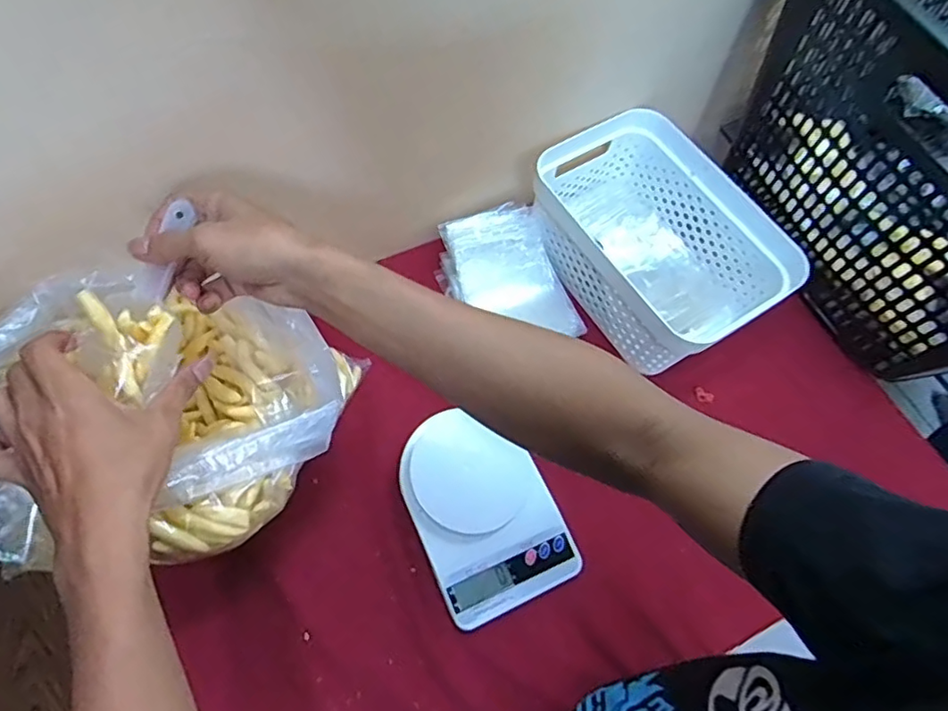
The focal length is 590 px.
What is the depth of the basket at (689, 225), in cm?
64.1
